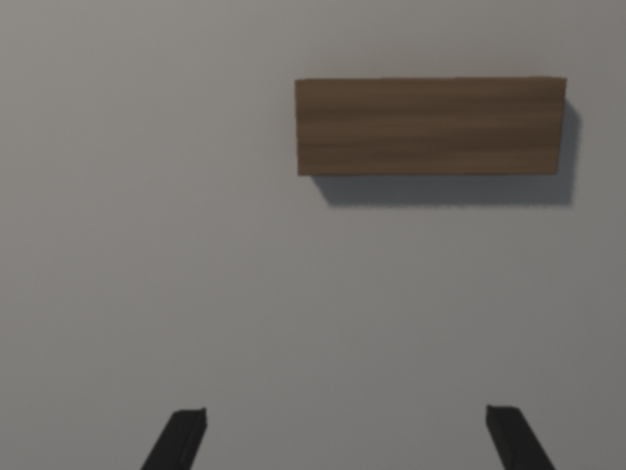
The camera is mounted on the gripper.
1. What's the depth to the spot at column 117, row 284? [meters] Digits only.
0.238
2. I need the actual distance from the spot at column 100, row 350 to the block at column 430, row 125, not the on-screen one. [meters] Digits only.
0.162
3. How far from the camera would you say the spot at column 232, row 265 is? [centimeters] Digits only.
23.2
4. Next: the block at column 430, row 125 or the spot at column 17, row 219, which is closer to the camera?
block at column 430, row 125
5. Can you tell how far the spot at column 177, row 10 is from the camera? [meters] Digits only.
0.207
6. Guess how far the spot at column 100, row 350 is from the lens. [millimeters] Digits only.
247
